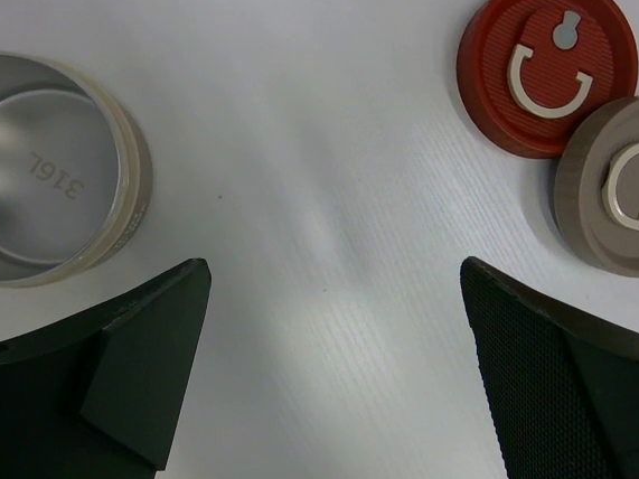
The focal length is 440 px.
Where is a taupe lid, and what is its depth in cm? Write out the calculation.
Location: (617, 190)
Endpoints: (617, 101), (617, 273)
Apparent size = 273 - 101 = 172 px
Actual size ≈ 10.7 cm
Depth = focal length × actual size / apparent size = 440 × 10.7 / 172 = 27.4 cm
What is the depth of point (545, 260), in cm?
29.1
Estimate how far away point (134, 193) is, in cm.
22.4
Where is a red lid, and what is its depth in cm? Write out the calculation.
Location: (547, 53)
Endpoints: (473, 120), (614, 3)
Apparent size = √((614 - 473)² + (120 - 3)²) = 183 px
Actual size ≈ 11.7 cm
Depth = focal length × actual size / apparent size = 440 × 11.7 / 183 = 28.1 cm
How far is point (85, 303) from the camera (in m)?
0.257
